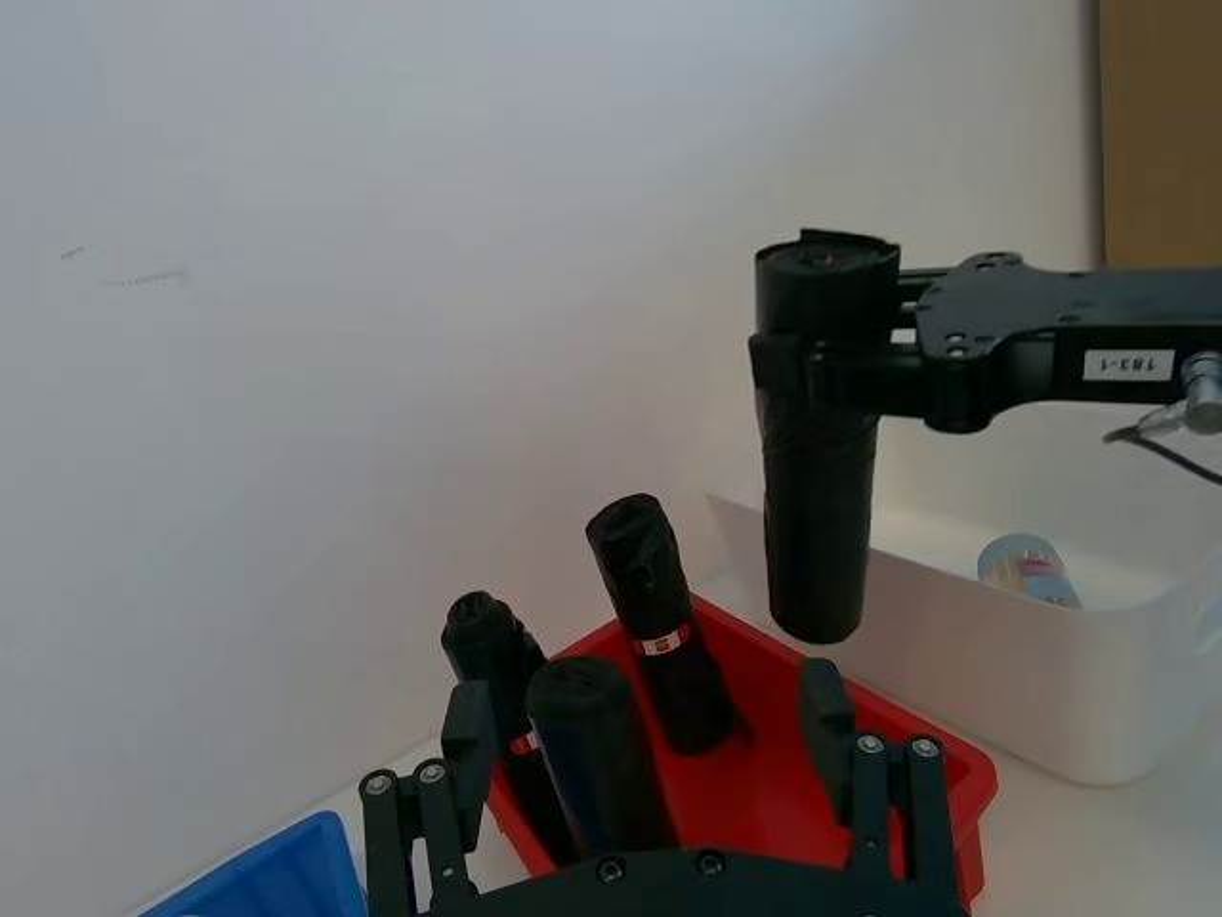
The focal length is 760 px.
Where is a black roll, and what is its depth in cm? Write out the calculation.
Pixel: (631, 535)
Edges: (629, 637), (691, 614)
Size in pixels = √((691 - 629)² + (637 - 614)²) = 66 px
Real size ≈ 3.7 cm
Depth = focal length × real size / size in pixels = 760 × 3.7 / 66 = 42.6 cm
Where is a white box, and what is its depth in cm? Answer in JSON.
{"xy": [1089, 688], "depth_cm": 33.3}
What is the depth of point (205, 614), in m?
0.455
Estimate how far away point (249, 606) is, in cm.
46.8
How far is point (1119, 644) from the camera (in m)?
0.316
